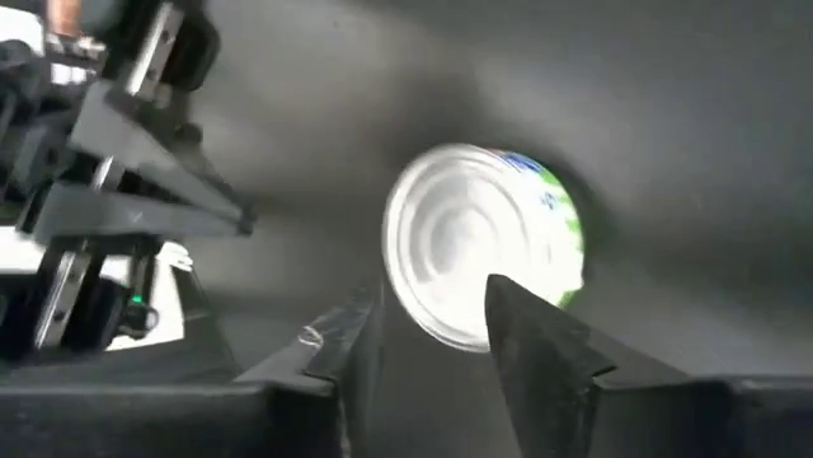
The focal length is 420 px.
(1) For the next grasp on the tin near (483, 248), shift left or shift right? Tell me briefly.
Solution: Right, no doubt.
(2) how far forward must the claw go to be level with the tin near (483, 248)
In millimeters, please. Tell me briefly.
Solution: About 61 mm, forward only.
